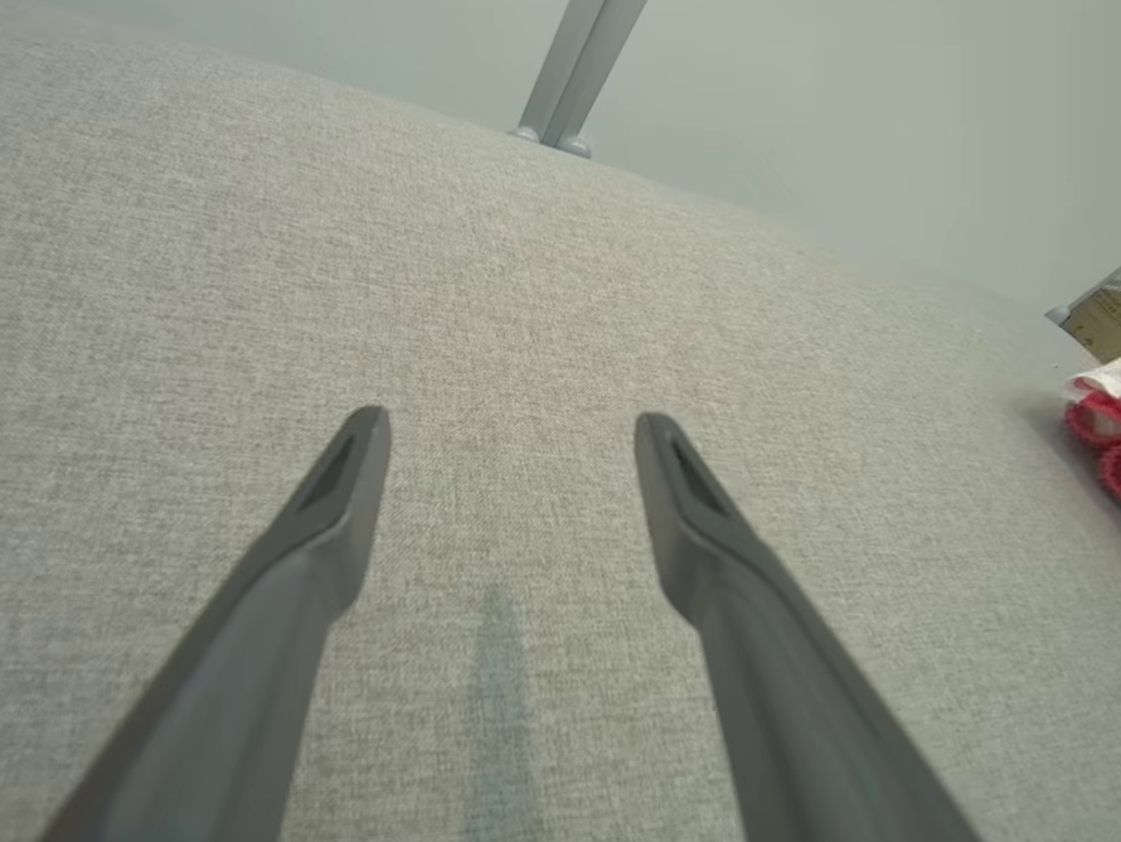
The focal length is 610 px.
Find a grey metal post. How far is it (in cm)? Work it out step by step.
Location: (581, 53)
Edge pixels: (554, 35), (616, 60)
Apparent span = sqrt((616 - 554)**2 + (60 - 35)**2) = 67 px
Real span ~ 6.3 cm
Distance = focal length * real span / apparent span = 610 * 6.3 / 67 = 57.4 cm
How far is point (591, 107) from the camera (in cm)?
59.2
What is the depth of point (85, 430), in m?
0.125
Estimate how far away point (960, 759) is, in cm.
15.5
